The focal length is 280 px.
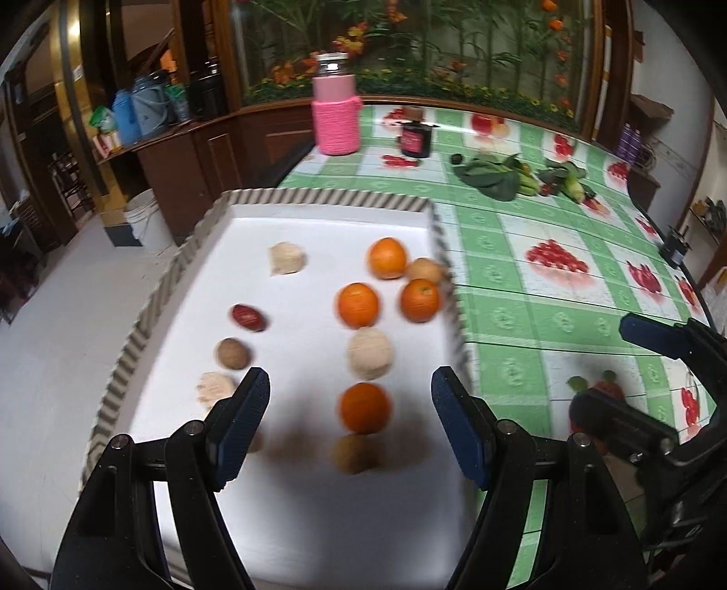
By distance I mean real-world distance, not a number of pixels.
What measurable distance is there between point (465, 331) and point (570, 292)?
17.0cm

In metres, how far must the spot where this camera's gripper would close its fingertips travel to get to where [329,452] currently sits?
0.059

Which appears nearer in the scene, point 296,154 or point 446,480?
point 446,480

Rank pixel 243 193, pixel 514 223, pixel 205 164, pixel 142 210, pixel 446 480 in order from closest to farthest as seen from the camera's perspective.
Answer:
pixel 446 480
pixel 243 193
pixel 514 223
pixel 205 164
pixel 142 210

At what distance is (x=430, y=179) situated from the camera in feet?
1.213

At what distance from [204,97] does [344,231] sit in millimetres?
1299

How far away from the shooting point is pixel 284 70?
3.148 ft

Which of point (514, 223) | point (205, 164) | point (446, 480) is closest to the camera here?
point (446, 480)

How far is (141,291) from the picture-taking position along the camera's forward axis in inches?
51.31

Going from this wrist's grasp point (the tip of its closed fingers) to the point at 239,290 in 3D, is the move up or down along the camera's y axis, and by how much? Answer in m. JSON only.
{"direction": "up", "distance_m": 0.041}

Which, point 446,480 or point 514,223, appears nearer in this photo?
point 446,480

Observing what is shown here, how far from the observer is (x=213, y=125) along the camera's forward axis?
3.409ft

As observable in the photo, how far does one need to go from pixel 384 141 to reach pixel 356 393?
1.668ft

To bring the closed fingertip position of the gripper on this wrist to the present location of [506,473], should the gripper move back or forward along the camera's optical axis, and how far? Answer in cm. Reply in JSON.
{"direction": "back", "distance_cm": 7.8}

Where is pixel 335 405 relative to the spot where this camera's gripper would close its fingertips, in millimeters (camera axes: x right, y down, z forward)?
(-9, 32, 35)

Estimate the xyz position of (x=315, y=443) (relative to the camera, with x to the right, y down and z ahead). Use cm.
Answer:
(-2.0, 8.6, 14.9)

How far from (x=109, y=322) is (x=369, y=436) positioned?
171.5 centimetres

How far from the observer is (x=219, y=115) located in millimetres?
1031

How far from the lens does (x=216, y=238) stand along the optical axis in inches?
10.41

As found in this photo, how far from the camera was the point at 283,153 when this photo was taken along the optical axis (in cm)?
124.1

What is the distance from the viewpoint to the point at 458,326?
0.168 metres

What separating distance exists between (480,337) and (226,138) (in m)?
1.431

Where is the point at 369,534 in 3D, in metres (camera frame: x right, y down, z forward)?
(0.010, 0.129, 0.112)

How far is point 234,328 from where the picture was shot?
20.2 centimetres

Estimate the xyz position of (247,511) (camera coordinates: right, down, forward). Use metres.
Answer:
(-0.059, 0.122, 0.118)

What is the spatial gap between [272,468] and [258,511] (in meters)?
0.029

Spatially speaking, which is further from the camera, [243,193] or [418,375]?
[243,193]
